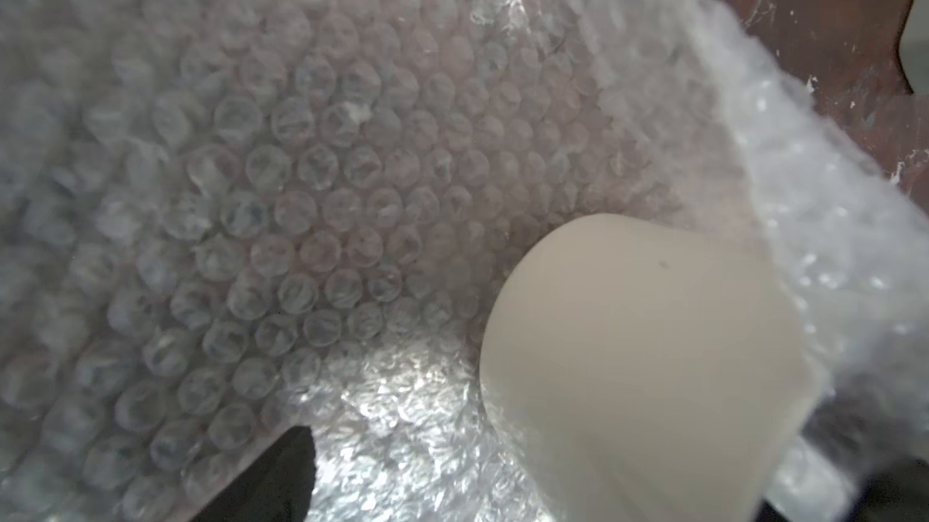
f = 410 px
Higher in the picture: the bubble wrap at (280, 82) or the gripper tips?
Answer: The bubble wrap at (280, 82)
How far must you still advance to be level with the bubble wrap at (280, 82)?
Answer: Roughly 32 mm
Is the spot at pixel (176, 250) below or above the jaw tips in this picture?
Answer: Above
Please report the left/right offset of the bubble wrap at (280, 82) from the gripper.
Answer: Left by 46 mm
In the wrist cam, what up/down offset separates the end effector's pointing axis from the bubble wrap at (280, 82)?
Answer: Up by 72 mm
